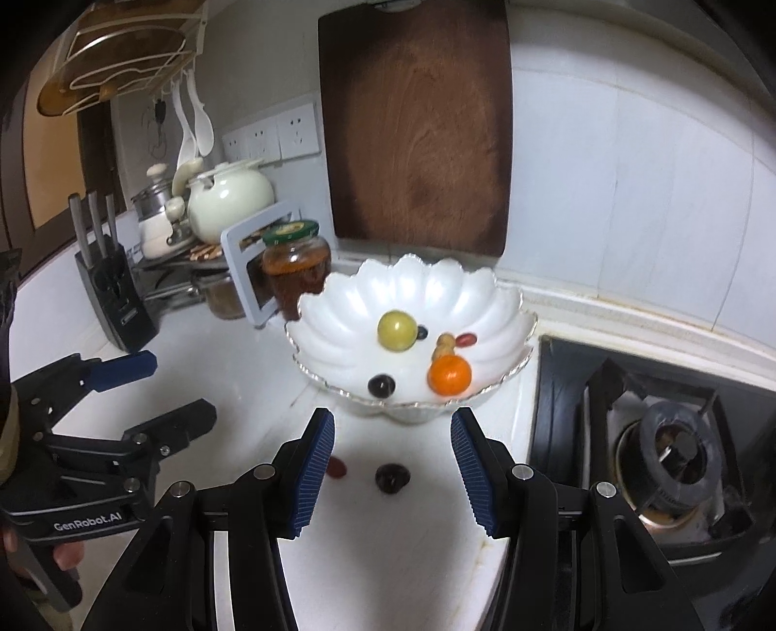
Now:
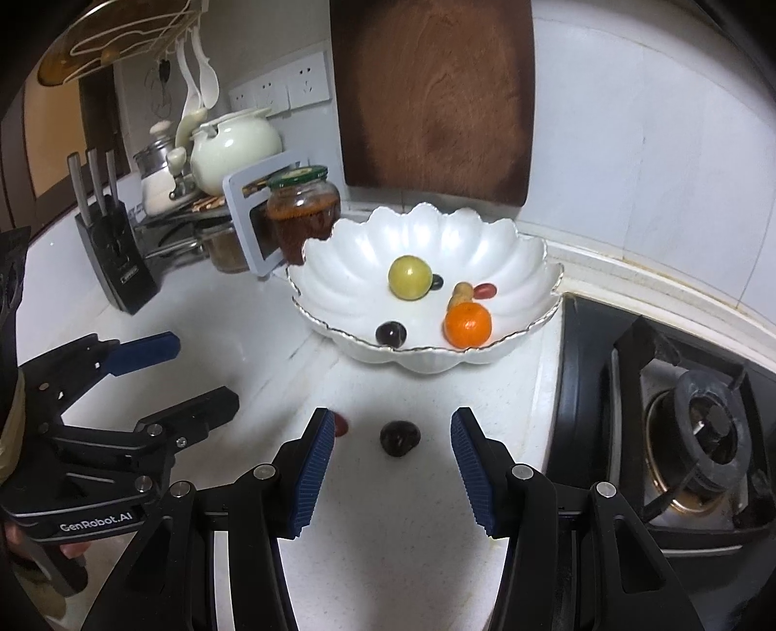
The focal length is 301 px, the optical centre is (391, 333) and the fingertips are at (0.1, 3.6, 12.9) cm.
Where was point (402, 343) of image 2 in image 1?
[391, 394]
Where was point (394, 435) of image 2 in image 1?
[388, 475]
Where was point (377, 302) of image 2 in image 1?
[368, 353]
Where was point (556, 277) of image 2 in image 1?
[530, 327]
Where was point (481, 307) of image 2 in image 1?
[461, 359]
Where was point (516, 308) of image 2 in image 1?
[494, 355]
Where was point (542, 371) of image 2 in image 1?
[518, 412]
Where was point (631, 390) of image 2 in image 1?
[599, 427]
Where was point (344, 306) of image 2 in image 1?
[337, 357]
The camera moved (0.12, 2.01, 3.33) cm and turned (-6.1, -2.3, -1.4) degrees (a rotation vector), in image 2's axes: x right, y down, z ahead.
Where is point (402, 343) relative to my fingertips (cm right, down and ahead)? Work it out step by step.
Match in image 1: (391, 394)
Lens distortion: small
Without the rotation = (391, 394) rotated by (6.1, 2.3, 1.4) degrees = (402, 361)
Disparity in y = 361 - 343 = 18 px
Pixels from centre = 361 - 333 = 28 px
Depth = (focal length * move down - pixels from centre * move ahead) / disparity = (301 * 2.01 - 28 * 3.33) / 18 = (605.01 - 93.24) / 18 = 511.77 / 18 = 28.4 cm
Right of the camera = (x - centre x) * depth / focal length = (402 - 391) * 28.4 / 301 = 1.0 cm
Down from the camera = (y - centre y) * depth / focal length = (343 - 333) * 28.4 / 301 = 0.9 cm
Offset = (right, down, depth) - fingertips = (1.0, 0.9, 28.4) - (0.1, 3.6, 12.9) = (0.9, -2.7, 15.5) cm
Between the fingers? no
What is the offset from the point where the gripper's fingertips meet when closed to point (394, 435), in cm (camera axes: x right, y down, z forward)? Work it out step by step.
Match in image 1: (388, 475)
Lens distortion: small
Without the rotation = (388, 475) rotated by (6.1, 2.3, 1.4) degrees = (397, 438)
Disparity in x = 397 - 394 = 3 px, too small to triangulate
Depth by eye ~ 20.6 cm
Right of the camera ~ 0.2 cm
Down from the camera ~ 7.2 cm
Offset = (right, down, depth) - fingertips = (0.2, 7.2, 20.6) - (0.1, 3.6, 12.9) = (0.1, 3.6, 7.7) cm
Between the fingers? no
